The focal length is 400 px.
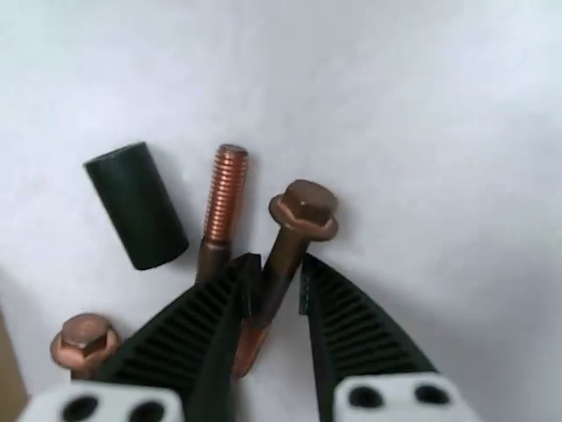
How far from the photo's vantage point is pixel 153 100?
4.71 inches

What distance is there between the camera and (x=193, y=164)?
125 mm

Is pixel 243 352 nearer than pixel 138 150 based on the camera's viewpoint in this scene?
No

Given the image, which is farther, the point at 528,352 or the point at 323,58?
the point at 528,352

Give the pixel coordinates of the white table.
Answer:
(421, 105)

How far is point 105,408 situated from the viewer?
0.231ft

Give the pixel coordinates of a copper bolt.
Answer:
(303, 210)

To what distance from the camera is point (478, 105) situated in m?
0.111

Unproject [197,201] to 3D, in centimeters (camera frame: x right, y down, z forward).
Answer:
(-2.7, -0.3, 12.9)

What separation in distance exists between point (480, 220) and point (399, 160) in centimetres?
3.2

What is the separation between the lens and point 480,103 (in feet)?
0.365

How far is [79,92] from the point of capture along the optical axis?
121 mm

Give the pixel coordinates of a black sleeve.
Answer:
[136, 205]

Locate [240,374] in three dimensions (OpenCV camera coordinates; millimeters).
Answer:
(-14, 58, 141)

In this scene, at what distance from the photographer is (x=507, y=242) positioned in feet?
0.405

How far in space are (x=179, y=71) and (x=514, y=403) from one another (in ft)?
0.528

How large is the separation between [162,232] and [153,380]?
45 mm

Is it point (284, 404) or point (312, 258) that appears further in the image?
point (284, 404)

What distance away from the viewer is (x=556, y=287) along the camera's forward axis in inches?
4.99

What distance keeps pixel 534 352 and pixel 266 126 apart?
118 mm
